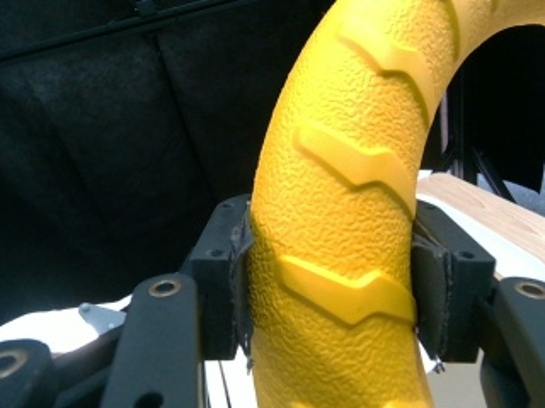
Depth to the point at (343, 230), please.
3.0 inches
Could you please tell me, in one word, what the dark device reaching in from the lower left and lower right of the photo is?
Gripper
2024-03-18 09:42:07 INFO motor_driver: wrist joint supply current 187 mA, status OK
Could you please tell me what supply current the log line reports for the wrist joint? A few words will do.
187 mA
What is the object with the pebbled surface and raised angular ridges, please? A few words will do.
A thick, curved yellow tube-like object
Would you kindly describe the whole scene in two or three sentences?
A dark two-jawed gripper is holding a thick, curved yellow object with a pebbled surface and raised angular ridges. Behind it is a dark, panelled backdrop, with bright white surfaces lower down. A pale wood-coloured surface is visible on the right.
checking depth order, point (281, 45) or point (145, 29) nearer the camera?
point (145, 29)
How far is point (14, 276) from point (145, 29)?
36.4 inches
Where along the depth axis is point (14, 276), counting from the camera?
50.9 inches
